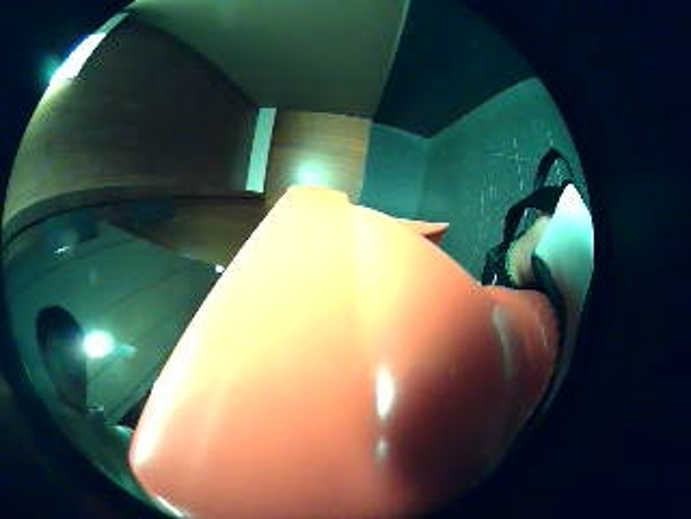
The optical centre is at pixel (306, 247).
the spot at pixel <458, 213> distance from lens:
0.264 m.
